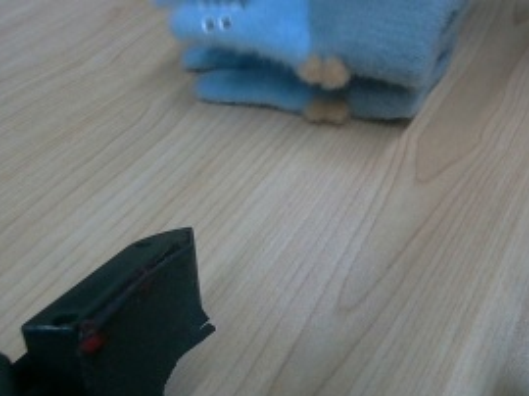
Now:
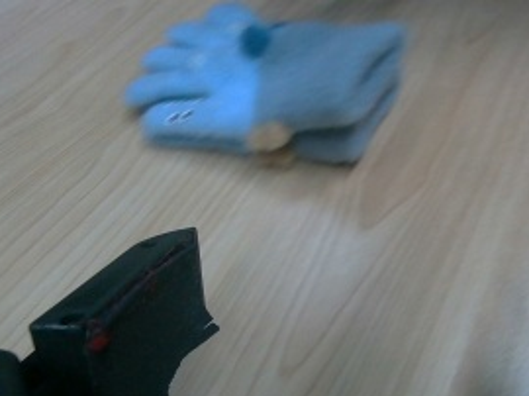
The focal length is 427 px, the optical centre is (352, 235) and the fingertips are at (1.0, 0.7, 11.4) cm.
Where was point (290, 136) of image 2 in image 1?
[349, 78]
